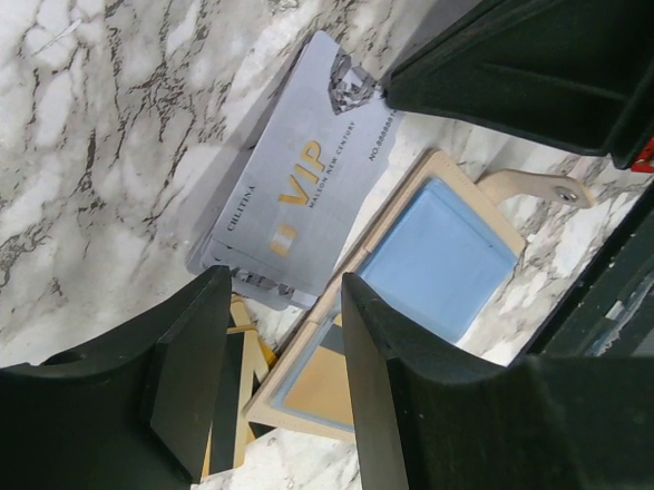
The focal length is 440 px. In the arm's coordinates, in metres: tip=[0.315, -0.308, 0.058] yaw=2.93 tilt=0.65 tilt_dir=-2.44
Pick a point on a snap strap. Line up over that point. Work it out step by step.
Snap strap: at (548, 186)
Where the gripper would land: (250, 248)
Gap right in the image ≈ 0.135 m
Gap up in the image ≈ 0.016 m
Image right, in the arm's axes = (cos(yaw), sin(yaw)) = (cos(2.93), sin(2.93)) = (-0.978, 0.210)
Image up, in the arm's axes = (-sin(yaw), cos(yaw)) = (-0.210, -0.978)
Move = gap right × image right + gap up × image up = 0.135 × (-0.978, 0.210) + 0.016 × (-0.210, -0.978) = (-0.135, 0.013) m
New position = tip + move = (0.315, -0.308) + (-0.135, 0.013) = (0.180, -0.295) m
Distance to move = √((-0.135)² + 0.013²) = 0.136 m
Lined up before moving (within 0.02 m)? 0.136 ≥ 0.02, so no
